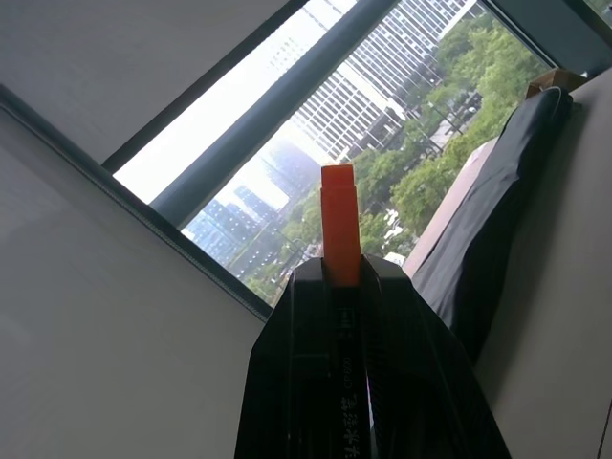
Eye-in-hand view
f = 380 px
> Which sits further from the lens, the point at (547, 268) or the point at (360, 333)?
The point at (547, 268) is deeper.
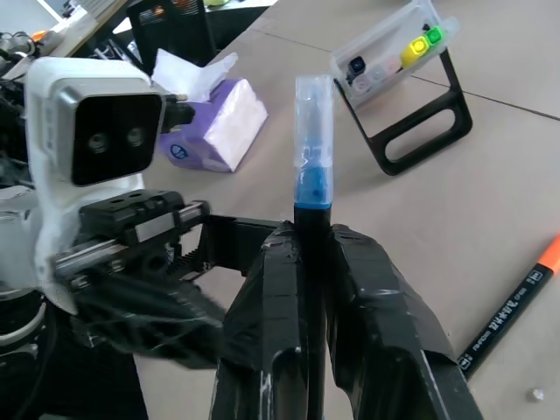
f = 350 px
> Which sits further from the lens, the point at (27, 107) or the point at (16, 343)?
The point at (16, 343) is deeper.
